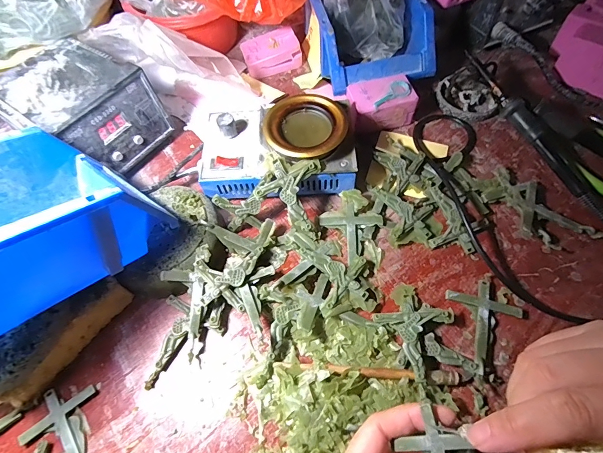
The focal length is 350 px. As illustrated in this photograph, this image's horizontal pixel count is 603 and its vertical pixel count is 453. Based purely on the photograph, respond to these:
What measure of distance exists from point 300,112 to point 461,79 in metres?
0.225

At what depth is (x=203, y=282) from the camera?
30.2 cm

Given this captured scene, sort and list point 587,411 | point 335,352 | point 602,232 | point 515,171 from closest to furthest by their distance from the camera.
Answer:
point 587,411, point 335,352, point 602,232, point 515,171

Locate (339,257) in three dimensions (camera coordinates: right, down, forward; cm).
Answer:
(3.5, 2.9, 32.9)

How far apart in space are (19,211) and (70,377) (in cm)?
14.5

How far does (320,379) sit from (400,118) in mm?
282

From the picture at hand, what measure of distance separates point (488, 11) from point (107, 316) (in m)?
0.521

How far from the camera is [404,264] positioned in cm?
32.4

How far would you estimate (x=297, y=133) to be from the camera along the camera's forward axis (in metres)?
0.343

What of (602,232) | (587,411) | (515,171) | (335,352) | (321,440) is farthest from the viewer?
(515,171)

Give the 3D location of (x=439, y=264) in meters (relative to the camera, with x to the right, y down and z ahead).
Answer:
(0.126, 0.035, 0.322)

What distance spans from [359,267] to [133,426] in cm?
22.2

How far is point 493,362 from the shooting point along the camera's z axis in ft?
0.920

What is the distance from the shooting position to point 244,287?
30.2 centimetres

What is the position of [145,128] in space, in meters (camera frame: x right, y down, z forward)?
(-0.167, -0.104, 0.375)

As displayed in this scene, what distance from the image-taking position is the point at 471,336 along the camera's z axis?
0.289 m

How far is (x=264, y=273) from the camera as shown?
0.312 meters

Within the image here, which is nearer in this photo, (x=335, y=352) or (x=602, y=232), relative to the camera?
(x=335, y=352)

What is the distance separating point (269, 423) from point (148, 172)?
28.6 cm

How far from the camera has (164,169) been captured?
1.299ft

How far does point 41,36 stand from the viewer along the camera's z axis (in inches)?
14.48

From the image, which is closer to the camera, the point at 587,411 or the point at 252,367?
the point at 587,411
